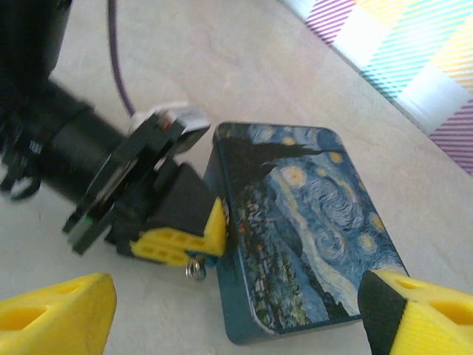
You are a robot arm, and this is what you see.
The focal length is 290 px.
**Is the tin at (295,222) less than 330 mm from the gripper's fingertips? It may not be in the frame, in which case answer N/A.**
yes

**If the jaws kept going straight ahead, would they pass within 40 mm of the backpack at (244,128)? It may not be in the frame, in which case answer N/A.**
N/A

